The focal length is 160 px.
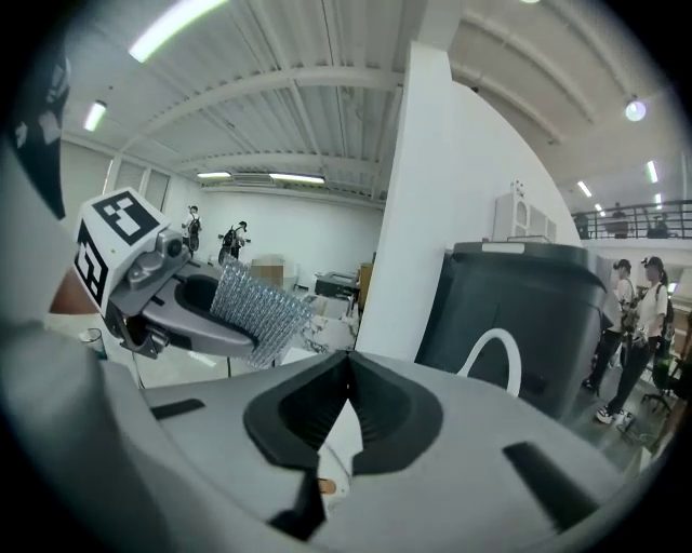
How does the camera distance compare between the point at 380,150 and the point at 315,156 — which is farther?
the point at 315,156

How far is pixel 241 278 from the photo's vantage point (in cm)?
11.1

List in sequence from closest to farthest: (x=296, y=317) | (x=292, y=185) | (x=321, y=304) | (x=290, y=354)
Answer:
1. (x=296, y=317)
2. (x=290, y=354)
3. (x=321, y=304)
4. (x=292, y=185)

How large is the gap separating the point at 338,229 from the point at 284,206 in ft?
5.334

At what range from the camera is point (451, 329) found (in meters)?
0.520

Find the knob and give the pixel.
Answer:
(321, 487)

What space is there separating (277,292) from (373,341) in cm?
56.6

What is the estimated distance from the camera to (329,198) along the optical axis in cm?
389.1

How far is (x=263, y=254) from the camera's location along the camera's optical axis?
424.0 centimetres

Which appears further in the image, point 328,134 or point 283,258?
point 283,258

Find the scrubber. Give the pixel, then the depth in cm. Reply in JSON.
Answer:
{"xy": [256, 313], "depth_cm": 12.3}

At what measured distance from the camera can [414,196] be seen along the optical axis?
557 mm

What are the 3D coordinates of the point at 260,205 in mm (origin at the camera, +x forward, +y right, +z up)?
(4070, -2588, 1784)

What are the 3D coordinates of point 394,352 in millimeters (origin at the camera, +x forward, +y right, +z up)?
(603, 170, -338)

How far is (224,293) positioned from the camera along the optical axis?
0.366 feet

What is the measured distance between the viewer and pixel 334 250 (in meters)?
4.181

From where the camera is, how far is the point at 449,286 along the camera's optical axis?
59.7cm

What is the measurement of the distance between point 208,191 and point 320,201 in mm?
3885

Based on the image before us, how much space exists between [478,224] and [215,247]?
243.58 inches
